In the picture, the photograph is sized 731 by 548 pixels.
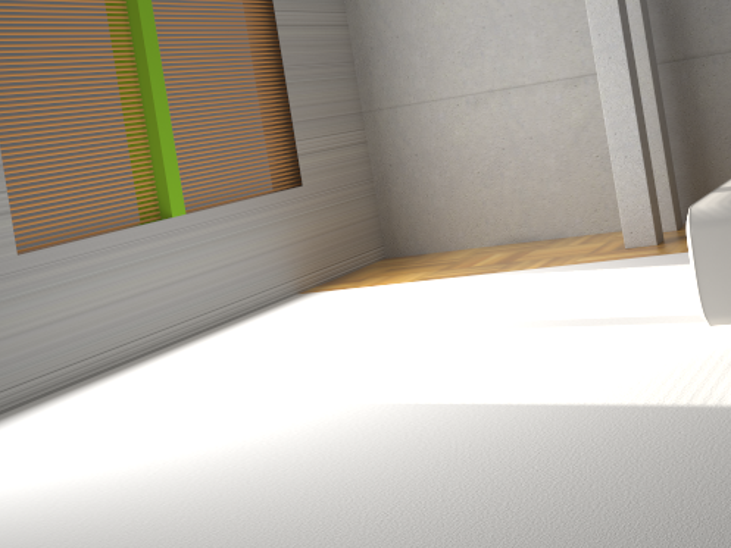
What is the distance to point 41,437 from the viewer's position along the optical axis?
208 inches

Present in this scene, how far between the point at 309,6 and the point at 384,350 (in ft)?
12.4

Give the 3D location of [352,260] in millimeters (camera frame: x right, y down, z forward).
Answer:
(-89, -98, 9132)

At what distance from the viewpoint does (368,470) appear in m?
3.93

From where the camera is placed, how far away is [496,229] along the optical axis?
922 cm

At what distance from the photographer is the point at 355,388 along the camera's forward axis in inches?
203

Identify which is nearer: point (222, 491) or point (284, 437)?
point (222, 491)

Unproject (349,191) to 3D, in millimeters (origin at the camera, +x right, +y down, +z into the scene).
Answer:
(-113, -583, 9192)

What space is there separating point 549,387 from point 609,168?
4.47 m

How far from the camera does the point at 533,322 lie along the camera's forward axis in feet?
19.4

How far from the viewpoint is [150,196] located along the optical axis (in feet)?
23.8

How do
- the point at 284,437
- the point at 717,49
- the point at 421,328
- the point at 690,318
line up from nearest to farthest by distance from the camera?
the point at 284,437 < the point at 690,318 < the point at 421,328 < the point at 717,49

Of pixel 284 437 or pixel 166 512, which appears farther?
pixel 284 437

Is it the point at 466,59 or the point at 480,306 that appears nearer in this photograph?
the point at 480,306

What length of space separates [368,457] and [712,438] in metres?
1.06

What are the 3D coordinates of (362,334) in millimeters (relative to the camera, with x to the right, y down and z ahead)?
(-11, 286, 6404)

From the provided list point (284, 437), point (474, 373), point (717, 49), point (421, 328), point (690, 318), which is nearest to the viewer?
point (284, 437)

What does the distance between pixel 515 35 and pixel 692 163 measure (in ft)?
4.94

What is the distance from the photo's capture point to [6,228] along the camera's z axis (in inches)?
238

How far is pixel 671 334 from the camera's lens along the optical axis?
5.12 m

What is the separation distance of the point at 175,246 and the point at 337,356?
1682 millimetres

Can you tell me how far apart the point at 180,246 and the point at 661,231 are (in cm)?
290

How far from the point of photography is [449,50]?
913 cm
